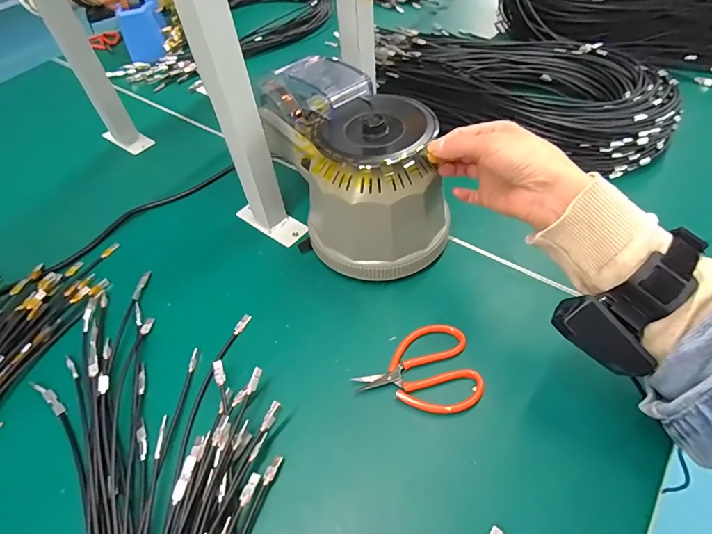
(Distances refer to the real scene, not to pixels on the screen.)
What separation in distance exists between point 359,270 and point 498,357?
0.16 metres

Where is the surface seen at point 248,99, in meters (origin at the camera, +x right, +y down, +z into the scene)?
(-0.103, -0.160, 0.398)

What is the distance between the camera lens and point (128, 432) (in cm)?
36.8

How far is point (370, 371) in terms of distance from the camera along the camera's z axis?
393mm

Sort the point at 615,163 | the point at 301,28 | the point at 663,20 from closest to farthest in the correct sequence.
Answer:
the point at 615,163
the point at 663,20
the point at 301,28

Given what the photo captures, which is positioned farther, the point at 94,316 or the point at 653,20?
the point at 653,20

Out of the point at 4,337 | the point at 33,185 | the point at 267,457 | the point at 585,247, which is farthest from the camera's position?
the point at 33,185

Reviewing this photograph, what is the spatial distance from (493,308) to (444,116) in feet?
1.02

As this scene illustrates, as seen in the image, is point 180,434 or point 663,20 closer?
point 180,434

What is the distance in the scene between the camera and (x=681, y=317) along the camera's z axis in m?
0.28

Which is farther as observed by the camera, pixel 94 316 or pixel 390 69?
pixel 390 69

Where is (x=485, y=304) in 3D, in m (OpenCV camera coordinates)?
(0.135, 0.039, 0.431)

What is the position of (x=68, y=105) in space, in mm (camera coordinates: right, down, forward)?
(-478, -268, 689)

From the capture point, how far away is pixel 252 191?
47.0cm

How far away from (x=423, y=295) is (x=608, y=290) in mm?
184

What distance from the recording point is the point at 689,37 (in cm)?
66.6

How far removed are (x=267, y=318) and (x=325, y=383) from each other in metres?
0.10

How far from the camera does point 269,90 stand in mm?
515

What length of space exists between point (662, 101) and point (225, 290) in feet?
1.93

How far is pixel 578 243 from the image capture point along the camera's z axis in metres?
0.30

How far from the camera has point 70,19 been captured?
53.6cm

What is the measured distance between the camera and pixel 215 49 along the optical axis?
1.144 feet

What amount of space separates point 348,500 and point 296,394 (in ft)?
0.32
